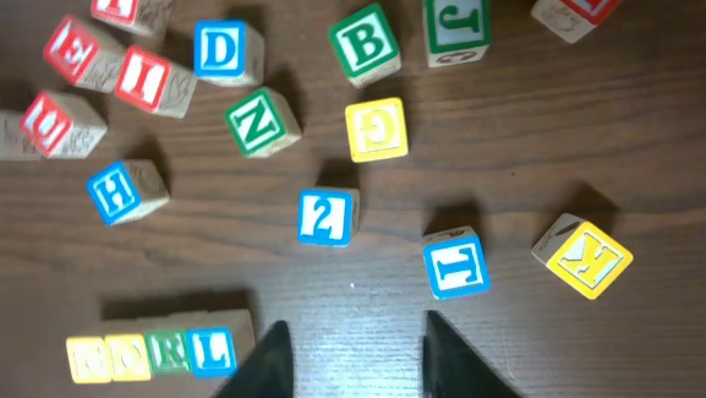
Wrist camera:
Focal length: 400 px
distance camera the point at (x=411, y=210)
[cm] roughly 24.1 centimeters
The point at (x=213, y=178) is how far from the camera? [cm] roughly 25.9 centimeters
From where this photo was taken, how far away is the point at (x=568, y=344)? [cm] roughly 23.3 centimeters
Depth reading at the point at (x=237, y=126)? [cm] roughly 22.1 centimeters
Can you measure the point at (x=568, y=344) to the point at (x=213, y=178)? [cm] roughly 24.1 centimeters
